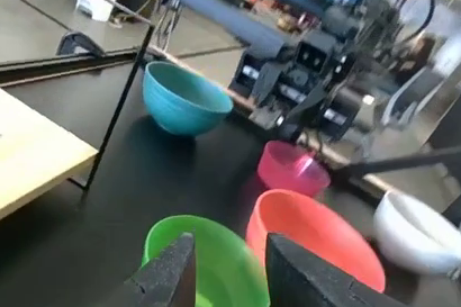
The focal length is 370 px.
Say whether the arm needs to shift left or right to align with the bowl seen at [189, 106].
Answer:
left
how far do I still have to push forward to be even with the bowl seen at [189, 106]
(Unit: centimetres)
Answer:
43.1
